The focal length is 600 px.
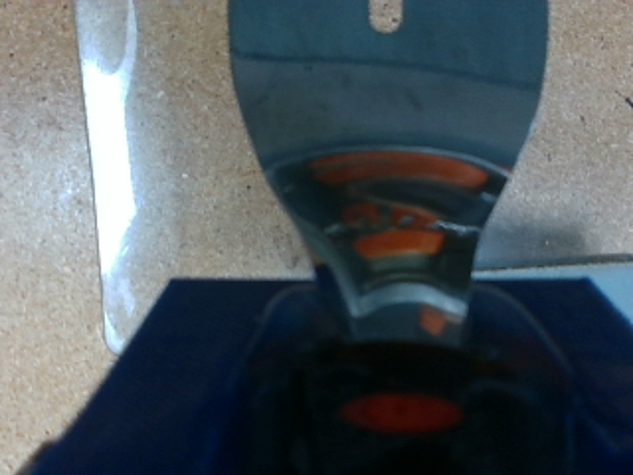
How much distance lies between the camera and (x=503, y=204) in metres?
0.267

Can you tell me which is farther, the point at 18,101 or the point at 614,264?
the point at 614,264

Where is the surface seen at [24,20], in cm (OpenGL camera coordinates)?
(-11.9, 8.5, -24.0)

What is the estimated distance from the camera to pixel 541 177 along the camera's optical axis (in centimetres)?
26.7

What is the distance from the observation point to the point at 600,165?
268 mm

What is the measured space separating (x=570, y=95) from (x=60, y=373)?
0.249 meters

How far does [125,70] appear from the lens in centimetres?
24.6

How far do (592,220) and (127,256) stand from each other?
203 mm

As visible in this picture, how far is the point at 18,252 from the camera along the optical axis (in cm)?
25.1

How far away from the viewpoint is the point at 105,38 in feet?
0.799

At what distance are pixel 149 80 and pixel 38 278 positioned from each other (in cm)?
9.4

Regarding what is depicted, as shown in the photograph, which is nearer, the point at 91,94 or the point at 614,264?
the point at 91,94

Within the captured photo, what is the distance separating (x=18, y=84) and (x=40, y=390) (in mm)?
127

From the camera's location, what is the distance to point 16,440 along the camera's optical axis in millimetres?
260

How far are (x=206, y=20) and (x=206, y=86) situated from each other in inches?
1.01

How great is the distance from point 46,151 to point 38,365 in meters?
0.090

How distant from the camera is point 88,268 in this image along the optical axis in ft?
0.835

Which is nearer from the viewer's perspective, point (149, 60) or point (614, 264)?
point (149, 60)

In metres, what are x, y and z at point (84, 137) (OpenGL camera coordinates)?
(-0.099, 0.040, -0.248)

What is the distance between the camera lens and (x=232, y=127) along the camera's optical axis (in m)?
0.252

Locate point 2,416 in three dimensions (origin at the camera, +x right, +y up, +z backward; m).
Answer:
(-0.138, -0.077, -0.259)
